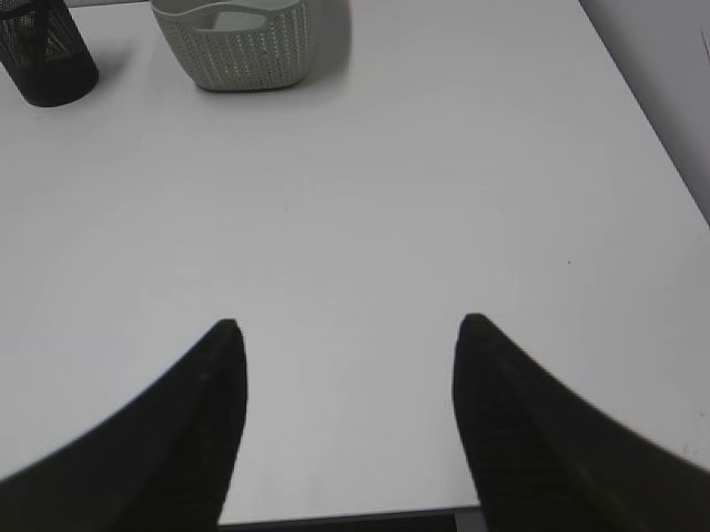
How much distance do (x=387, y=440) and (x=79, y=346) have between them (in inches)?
8.71

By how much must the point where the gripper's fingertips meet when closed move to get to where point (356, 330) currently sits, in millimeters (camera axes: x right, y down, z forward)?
(1, 33, 251)

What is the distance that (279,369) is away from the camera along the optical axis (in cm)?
35.8

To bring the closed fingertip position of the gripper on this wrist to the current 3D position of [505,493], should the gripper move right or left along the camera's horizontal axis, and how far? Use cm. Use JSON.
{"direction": "right", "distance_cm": 2.5}

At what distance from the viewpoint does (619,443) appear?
0.07 metres

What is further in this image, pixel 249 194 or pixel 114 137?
pixel 114 137

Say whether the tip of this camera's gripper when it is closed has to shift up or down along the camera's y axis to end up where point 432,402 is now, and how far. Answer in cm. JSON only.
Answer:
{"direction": "down", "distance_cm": 7.2}

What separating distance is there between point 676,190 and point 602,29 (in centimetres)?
24.4

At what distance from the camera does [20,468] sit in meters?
0.33

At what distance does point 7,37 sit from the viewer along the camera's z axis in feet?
1.60

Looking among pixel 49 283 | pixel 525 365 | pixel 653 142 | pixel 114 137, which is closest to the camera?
pixel 525 365

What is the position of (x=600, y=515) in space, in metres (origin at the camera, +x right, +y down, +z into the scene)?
(0.025, 0.028, 0.057)

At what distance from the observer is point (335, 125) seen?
0.50m

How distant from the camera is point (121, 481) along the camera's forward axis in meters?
0.07

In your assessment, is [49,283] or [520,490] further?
[49,283]

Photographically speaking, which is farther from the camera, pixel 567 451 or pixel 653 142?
pixel 653 142

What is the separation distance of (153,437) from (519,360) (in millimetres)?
61

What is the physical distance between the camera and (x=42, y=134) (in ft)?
1.70

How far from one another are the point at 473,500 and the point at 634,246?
22.0cm

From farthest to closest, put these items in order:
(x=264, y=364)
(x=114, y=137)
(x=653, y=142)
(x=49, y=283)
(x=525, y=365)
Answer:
1. (x=114, y=137)
2. (x=653, y=142)
3. (x=49, y=283)
4. (x=264, y=364)
5. (x=525, y=365)

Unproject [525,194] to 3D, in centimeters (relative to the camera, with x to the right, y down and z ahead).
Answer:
(13.5, -4.1, 43.7)

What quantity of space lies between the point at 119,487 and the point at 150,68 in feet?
1.91

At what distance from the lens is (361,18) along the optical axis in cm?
60.1

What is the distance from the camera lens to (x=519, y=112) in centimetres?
49.5

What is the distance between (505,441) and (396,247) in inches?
12.80

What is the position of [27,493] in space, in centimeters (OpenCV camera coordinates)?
(-3.7, 2.8, 6.2)

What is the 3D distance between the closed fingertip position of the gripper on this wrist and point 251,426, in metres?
0.24
